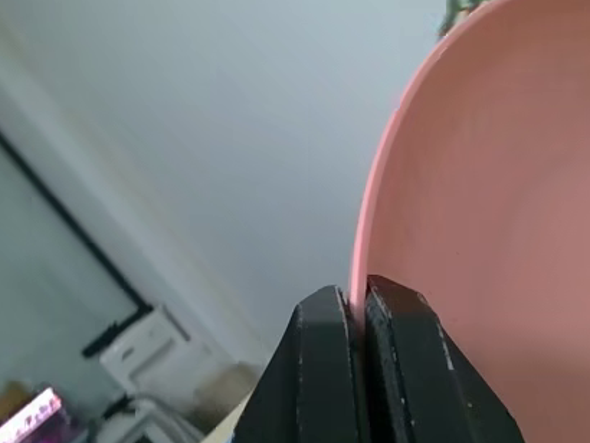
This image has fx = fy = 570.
Using depth, how far is the point at (574,171) from the point at (515,181)? Answer in centimeters. -> 2.0
I want to know how far the point at (380,2) is from the camera. Answer in centimeters. -> 81.5
please estimate depth for the point at (415,433)
Answer in centimeters. -> 6.0
Under 8 cm from the camera, the point at (439,167)? Return a boolean. -> False
Could you estimate how far the point at (534,138) is from the camera? Answer in centimeters. -> 13.9
In this photo, does the point at (449,288) lie less than 20 cm from the point the shot was taken from? Return a boolean. -> True
